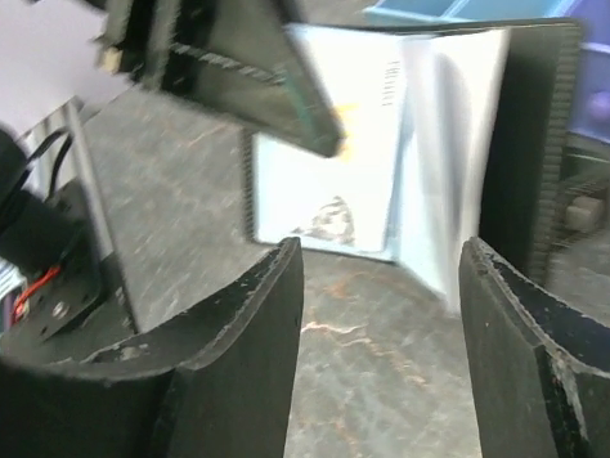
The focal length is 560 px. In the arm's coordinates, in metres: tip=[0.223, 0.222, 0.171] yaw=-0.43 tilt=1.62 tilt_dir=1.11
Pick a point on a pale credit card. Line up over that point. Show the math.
Pale credit card: at (327, 189)
Where the gripper would land: (516, 435)
Offset right in the image: about -0.046 m
Offset up in the image: about 0.076 m
Image right, in the arm's axes = (cos(yaw), sin(yaw)) = (cos(-0.43), sin(-0.43)) = (0.909, -0.417)
Image up, in the arm's axes = (-sin(yaw), cos(yaw)) = (0.417, 0.909)
Move = offset right * image right + offset up * image up = -0.046 * (0.909, -0.417) + 0.076 * (0.417, 0.909) = (-0.010, 0.088) m
Goal = tip + move = (0.223, 0.222) + (-0.010, 0.088) = (0.213, 0.310) m
Length of the move = sqrt((-0.010)^2 + 0.088^2) = 0.089 m
Lined up already (within 0.02 m)? 0.089 >= 0.02, so no
